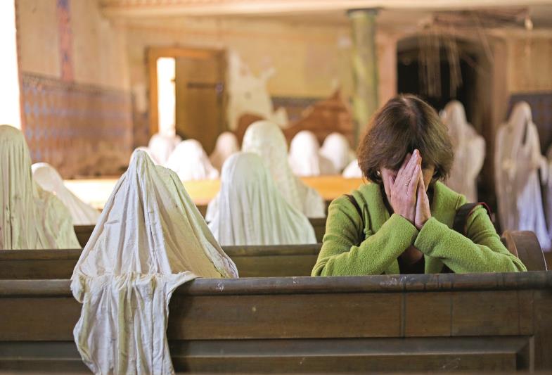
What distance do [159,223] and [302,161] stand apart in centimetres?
807

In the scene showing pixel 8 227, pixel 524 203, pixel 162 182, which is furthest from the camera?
pixel 524 203

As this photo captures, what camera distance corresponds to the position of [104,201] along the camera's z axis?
8648mm

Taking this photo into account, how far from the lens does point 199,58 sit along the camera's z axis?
13.5m

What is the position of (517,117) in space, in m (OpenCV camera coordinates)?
(3.61, -1.05, 12.59)

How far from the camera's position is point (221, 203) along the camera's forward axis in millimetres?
5566

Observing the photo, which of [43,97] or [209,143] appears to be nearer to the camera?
[43,97]

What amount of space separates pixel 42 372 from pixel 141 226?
63cm

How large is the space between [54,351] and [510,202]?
1024 cm

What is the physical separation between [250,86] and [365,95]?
3032mm

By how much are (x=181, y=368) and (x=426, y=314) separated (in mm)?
848

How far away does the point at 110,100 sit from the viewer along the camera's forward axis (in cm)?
1162

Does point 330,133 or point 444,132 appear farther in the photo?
point 330,133

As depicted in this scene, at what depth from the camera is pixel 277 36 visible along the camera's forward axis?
14320 mm

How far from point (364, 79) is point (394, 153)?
8.85 meters

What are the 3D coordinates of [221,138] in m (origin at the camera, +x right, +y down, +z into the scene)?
(-0.79, -0.71, 12.11)

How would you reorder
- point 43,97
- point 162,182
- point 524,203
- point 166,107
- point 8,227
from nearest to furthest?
point 162,182
point 8,227
point 43,97
point 524,203
point 166,107

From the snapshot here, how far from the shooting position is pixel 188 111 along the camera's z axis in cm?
1339

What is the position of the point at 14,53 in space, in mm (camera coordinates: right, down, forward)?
(-2532, -1300, 8164)

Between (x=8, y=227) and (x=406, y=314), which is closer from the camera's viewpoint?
(x=406, y=314)

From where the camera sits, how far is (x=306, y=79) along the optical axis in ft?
48.1

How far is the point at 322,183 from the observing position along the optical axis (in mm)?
9242

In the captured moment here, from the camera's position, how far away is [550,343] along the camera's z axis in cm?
279
